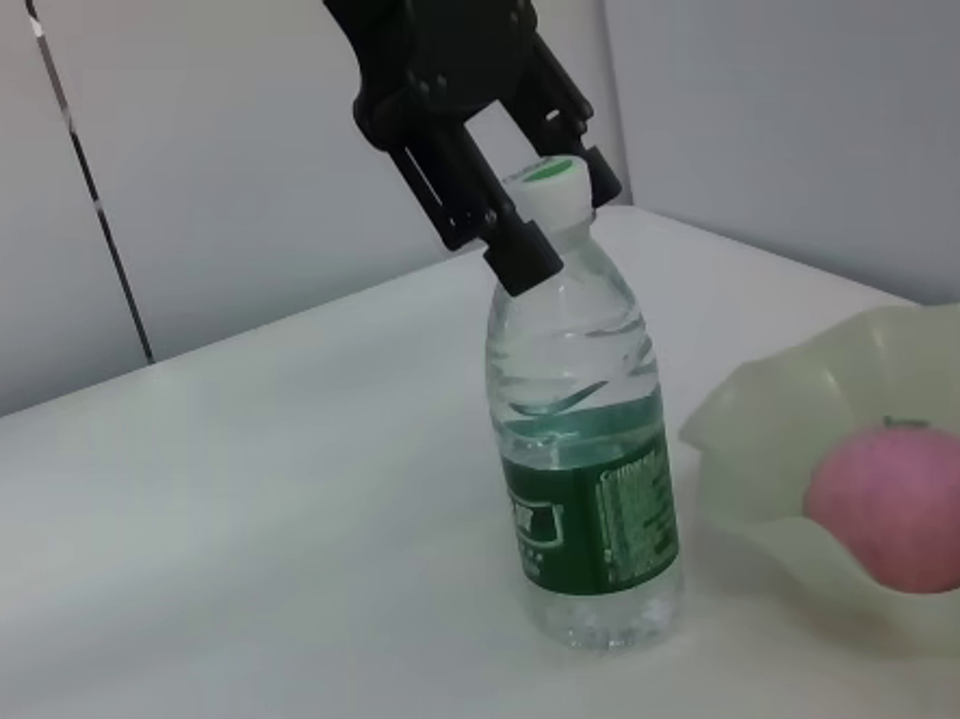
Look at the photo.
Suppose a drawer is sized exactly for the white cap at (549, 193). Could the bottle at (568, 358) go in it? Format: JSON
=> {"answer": "no"}
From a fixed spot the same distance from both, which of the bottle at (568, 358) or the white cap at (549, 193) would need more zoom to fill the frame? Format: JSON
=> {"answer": "the white cap"}
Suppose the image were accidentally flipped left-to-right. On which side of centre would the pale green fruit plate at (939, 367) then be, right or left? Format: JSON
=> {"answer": "left"}
